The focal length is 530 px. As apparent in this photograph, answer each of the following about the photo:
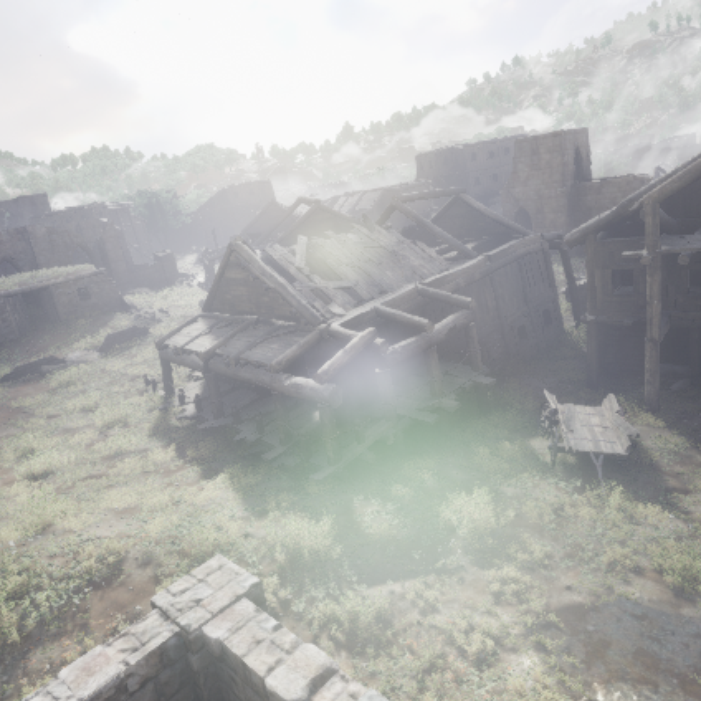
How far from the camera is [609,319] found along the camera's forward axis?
20.1 meters

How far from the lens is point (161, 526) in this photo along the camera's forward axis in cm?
1373

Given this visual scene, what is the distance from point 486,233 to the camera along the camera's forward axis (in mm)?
27951

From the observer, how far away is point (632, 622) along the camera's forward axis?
34.2ft

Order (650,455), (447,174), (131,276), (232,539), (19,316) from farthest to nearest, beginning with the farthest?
(447,174) → (131,276) → (19,316) → (650,455) → (232,539)

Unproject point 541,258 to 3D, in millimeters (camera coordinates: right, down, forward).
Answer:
(9515, -4652, 25997)

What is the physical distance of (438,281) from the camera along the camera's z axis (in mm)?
21142

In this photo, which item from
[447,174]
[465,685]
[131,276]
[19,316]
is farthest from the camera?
[447,174]

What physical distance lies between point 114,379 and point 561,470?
68.4 ft

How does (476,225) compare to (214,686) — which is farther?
(476,225)

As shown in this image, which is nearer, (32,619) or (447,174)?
(32,619)

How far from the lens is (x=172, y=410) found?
73.3 ft

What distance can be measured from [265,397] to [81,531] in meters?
9.08

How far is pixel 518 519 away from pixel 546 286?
52.5ft

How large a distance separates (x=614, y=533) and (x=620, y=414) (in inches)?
186

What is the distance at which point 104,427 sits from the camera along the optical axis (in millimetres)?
21445

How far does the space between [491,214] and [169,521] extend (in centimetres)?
2132

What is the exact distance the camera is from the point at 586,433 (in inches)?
617

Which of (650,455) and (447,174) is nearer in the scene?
(650,455)

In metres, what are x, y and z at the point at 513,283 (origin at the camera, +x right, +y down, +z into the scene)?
(7.63, -3.22, 24.54)

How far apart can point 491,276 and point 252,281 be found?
10591 millimetres

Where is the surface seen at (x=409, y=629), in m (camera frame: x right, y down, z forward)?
(1.14, 5.30, 10.70)

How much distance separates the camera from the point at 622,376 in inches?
885
